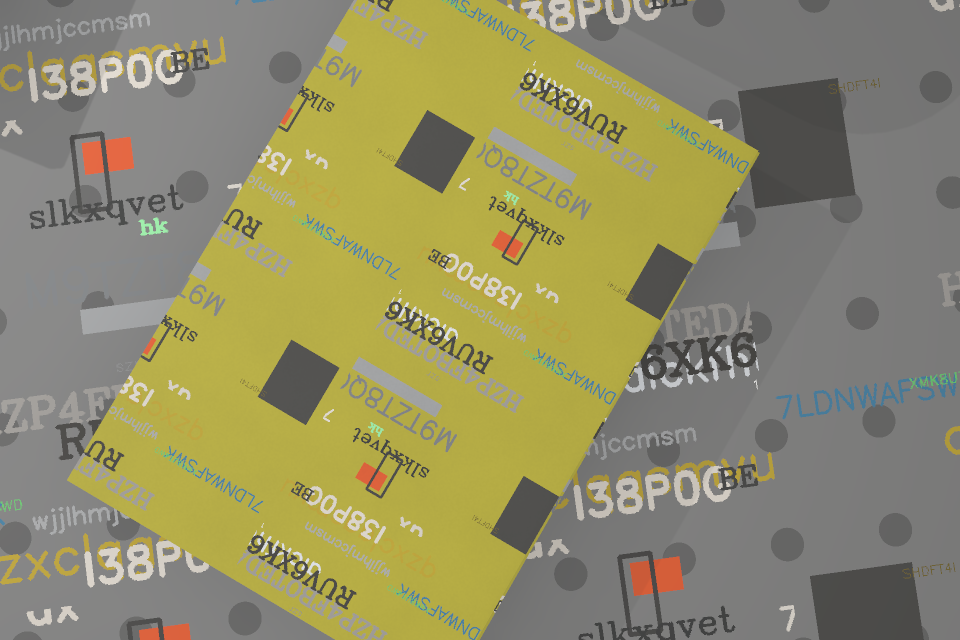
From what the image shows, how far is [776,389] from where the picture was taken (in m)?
0.253

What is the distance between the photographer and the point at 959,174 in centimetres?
25.5

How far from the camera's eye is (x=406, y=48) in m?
0.236

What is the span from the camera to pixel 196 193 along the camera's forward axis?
255 millimetres

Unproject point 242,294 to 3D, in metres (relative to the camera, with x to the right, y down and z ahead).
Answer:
(-0.076, -0.008, 0.233)

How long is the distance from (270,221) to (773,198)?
0.172m

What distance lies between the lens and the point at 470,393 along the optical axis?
23.2 cm

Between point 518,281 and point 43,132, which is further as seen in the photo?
point 43,132

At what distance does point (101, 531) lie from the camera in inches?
9.89

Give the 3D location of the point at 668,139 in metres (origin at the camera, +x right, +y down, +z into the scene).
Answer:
(0.061, -0.058, 0.235)

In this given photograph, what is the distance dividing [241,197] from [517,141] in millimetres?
91

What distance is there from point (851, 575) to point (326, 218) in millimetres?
216

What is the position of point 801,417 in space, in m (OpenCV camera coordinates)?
(0.112, 0.034, 0.252)

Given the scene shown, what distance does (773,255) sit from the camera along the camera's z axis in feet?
0.834

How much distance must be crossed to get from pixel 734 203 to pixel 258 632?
223 mm

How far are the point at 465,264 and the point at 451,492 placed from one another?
0.073 meters

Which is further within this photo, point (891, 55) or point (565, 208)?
point (891, 55)

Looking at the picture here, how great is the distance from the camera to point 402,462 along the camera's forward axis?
0.759 feet

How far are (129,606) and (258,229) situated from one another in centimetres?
13.8

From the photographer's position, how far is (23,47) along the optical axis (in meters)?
0.257

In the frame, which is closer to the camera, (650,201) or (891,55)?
(650,201)
